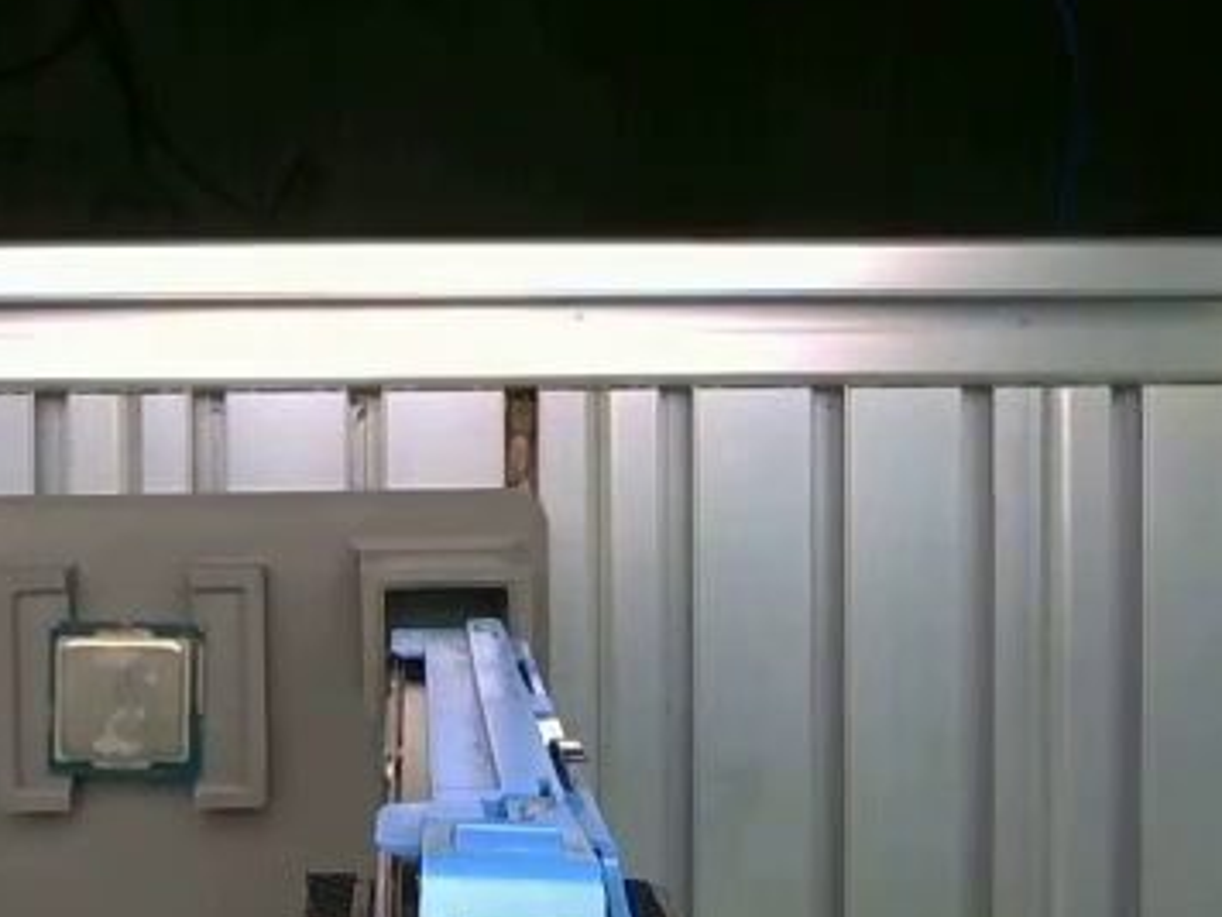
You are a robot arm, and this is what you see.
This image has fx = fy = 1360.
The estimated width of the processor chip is 3.4cm.
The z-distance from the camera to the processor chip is 32.4cm.
